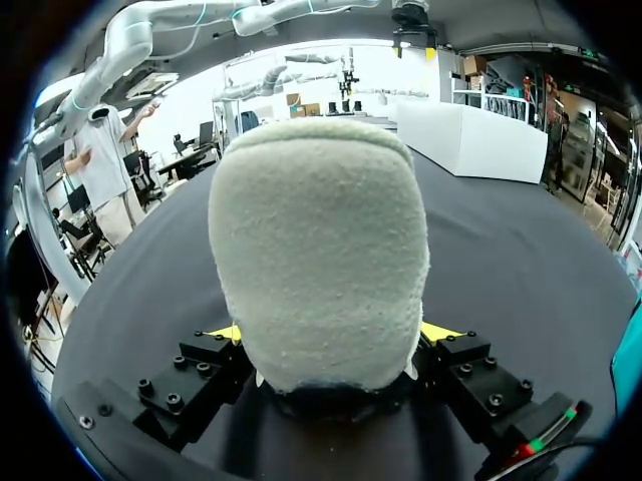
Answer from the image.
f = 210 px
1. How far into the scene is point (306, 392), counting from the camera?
6.6 cm.
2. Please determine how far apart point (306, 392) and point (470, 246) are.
19.4 cm.
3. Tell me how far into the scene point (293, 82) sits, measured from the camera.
177.1 cm.
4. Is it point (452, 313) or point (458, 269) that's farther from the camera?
Point (458, 269).
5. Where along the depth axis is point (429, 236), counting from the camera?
19.9 cm.
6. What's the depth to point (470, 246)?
18.1 cm.
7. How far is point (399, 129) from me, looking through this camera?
58.7 cm.
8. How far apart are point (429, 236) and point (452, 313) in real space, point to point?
9.2 cm.
